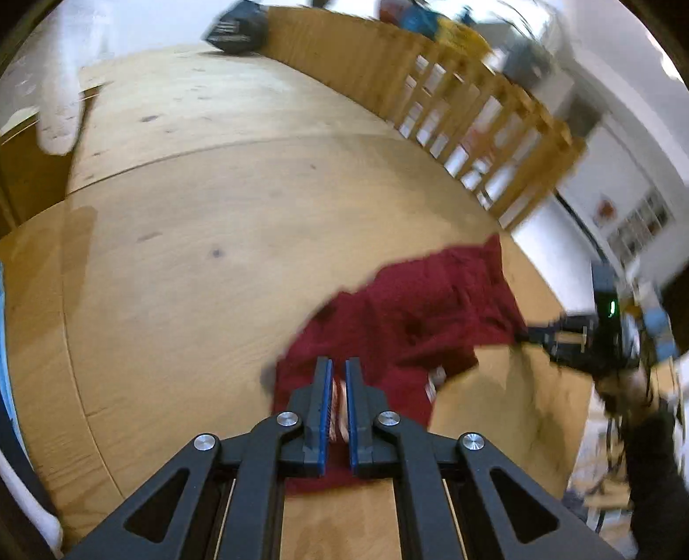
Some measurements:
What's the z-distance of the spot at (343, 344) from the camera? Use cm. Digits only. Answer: 22
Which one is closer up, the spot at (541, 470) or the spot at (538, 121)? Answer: spot at (541, 470)
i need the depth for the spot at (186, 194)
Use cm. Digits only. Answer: 27
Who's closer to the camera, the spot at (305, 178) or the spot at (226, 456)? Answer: spot at (226, 456)
